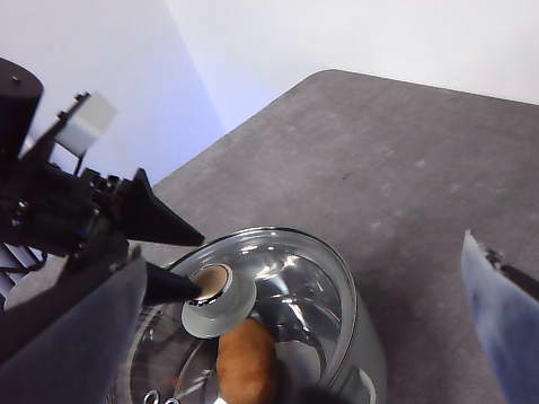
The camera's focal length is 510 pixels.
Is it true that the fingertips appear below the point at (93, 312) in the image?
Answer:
No.
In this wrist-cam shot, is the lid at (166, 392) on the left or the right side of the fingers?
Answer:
Left.
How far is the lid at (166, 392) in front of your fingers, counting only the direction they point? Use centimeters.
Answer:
26.2 centimeters.
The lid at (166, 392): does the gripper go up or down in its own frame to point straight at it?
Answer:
Down.
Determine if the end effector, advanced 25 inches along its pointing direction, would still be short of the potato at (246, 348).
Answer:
No.
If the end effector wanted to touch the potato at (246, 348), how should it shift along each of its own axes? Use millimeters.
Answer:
Left by 55 millimeters / down by 263 millimeters / forward by 264 millimeters.
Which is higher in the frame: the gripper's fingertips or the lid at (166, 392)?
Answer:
The gripper's fingertips.
